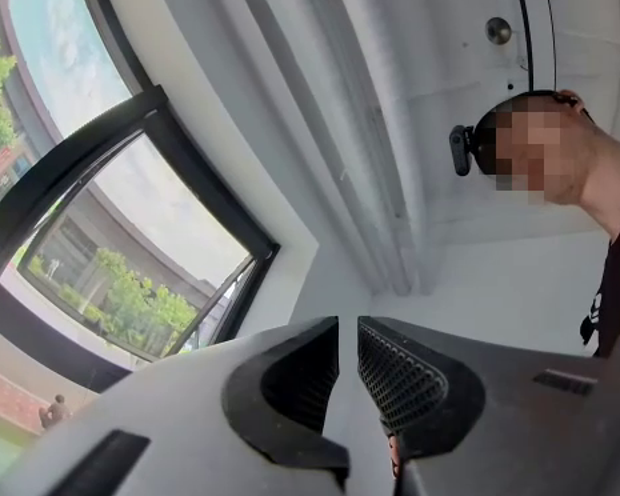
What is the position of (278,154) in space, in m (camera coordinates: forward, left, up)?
(0.757, 0.137, 0.371)

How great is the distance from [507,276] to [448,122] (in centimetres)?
149.4

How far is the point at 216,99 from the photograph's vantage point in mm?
522

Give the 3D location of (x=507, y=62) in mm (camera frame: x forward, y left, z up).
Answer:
(713, -1526, 1466)

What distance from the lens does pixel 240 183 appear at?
0.811m

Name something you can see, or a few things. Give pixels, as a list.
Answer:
- white ceiling (452, 16)

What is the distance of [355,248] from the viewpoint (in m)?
1.284

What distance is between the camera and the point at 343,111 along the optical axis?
615 mm

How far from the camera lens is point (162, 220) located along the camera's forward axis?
31.28 inches

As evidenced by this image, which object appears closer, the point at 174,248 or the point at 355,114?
the point at 355,114

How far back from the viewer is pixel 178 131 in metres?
0.665

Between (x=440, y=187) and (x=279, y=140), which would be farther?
(x=440, y=187)

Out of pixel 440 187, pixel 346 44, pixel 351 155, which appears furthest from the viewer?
pixel 440 187

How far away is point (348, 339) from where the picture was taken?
4.023ft

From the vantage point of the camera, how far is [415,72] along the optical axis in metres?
1.151

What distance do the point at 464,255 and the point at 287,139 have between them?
1768 mm

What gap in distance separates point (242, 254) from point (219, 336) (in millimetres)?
433

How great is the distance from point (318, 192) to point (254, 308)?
636 millimetres
